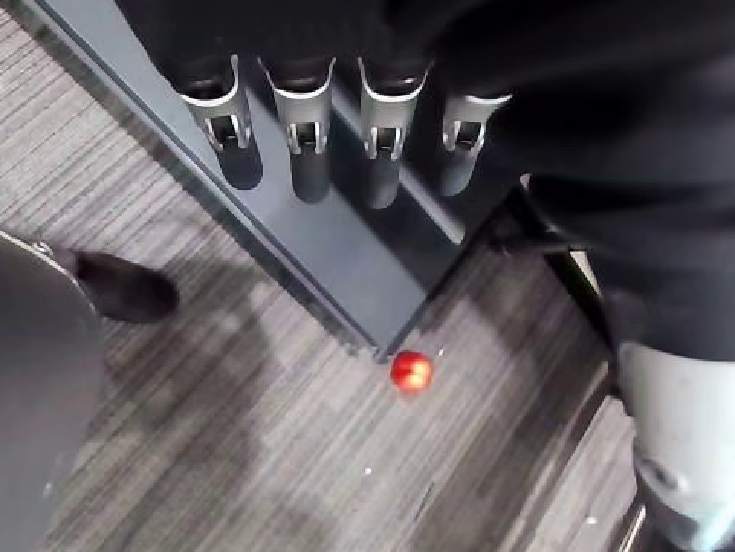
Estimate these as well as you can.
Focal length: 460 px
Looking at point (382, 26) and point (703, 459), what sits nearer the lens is point (382, 26).
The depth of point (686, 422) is 0.11 metres.
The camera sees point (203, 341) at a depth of 0.61 metres.
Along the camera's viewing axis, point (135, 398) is 0.57 metres out.
